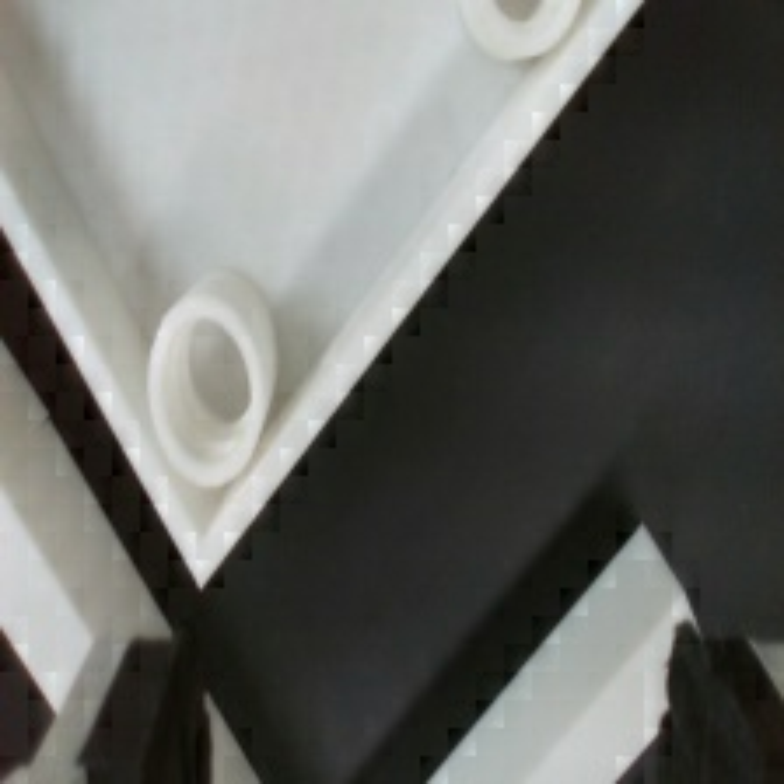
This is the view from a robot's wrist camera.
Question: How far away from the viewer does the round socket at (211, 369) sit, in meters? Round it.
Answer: 0.19 meters

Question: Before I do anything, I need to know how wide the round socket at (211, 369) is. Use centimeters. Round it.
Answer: 4 centimeters

